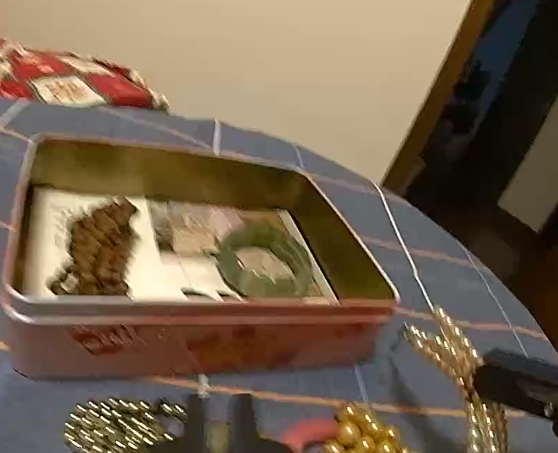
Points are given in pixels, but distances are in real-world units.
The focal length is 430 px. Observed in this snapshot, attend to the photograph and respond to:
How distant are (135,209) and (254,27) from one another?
120.5 centimetres

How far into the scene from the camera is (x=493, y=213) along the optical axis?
2.870 metres

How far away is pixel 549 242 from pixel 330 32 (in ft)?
8.401

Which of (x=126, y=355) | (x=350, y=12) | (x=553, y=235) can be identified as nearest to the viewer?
(x=126, y=355)

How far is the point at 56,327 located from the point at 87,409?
3.8 cm

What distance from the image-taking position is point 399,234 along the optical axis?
41.2 cm

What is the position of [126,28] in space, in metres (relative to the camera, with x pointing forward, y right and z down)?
(1.339, -0.499, -0.717)

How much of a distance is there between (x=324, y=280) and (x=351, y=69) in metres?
1.139

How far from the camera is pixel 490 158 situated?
273.6cm

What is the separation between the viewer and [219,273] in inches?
10.39

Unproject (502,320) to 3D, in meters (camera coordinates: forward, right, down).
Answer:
(0.351, 0.207, 0.077)

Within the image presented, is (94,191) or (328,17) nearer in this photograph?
(94,191)

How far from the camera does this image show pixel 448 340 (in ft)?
0.630

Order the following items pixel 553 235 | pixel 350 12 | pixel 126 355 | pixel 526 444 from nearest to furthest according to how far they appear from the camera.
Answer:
pixel 126 355 → pixel 526 444 → pixel 350 12 → pixel 553 235

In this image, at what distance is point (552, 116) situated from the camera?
2.475m

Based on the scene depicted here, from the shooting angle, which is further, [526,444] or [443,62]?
[443,62]

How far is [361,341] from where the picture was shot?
0.752 feet

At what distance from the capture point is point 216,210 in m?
0.324

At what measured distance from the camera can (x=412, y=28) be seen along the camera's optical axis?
46.55 inches

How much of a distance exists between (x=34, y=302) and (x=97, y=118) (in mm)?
260

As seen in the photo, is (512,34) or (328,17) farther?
(512,34)

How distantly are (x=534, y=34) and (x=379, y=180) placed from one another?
6.526 ft

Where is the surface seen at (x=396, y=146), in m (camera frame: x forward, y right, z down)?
(1.358, 0.383, -0.265)
